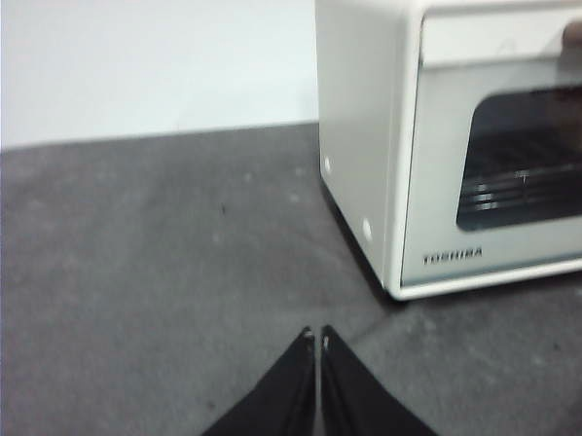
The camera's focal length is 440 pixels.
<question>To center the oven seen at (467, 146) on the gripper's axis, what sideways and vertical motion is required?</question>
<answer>right: 0.082 meters / up: 0.032 meters</answer>
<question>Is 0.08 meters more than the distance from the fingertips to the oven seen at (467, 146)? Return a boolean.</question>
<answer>false</answer>
